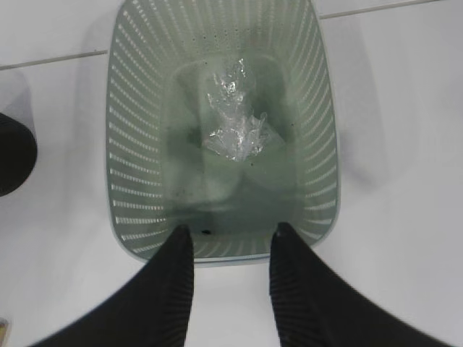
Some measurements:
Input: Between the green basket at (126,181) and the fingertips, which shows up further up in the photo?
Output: In the photo, the green basket at (126,181) appears further up.
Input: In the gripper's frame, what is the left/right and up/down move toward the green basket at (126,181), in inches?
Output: Move the gripper 2.9 inches to the left and 1.9 inches down.
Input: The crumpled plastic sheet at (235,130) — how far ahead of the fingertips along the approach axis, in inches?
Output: 6.9 inches forward.
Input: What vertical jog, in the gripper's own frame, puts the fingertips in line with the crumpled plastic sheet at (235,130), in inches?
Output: Move the gripper 1.0 inches down.
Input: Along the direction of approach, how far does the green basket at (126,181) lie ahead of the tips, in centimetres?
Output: 13.4 centimetres forward.
